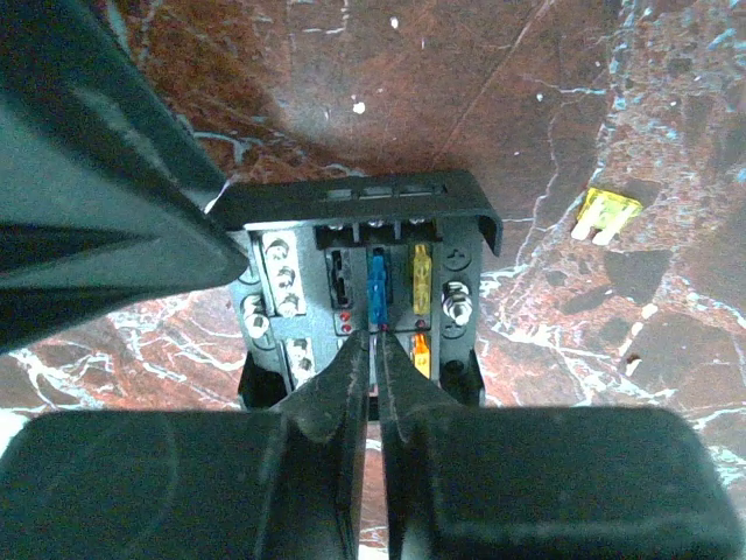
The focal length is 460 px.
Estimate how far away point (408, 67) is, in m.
0.132
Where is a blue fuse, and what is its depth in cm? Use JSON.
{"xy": [377, 268], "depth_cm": 13.7}
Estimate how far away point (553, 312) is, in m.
0.183
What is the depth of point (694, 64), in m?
0.133
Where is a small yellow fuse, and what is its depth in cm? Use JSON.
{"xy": [421, 352], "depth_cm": 15.6}
